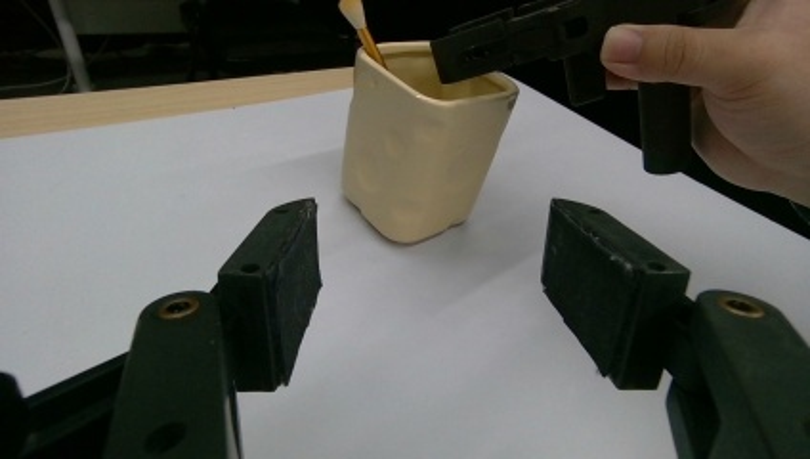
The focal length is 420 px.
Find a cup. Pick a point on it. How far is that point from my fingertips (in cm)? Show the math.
Where the fingertips would meet: pixel (440, 257), depth ≈ 11.4 cm
Cup: pixel (426, 127), depth ≈ 22.6 cm
Forward = object depth − fingertip depth = 22.6 − 11.4 = 11.2 cm
Right of the fingertips ≈ 0.2 cm
Down from the fingertips ≈ -6.3 cm
Total distance = √(forward² + right² + down²) = √(11.2² + 0.2² + (-6.3)²) = 12.9 cm
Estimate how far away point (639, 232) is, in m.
0.361
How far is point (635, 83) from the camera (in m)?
0.225
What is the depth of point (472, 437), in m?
0.201
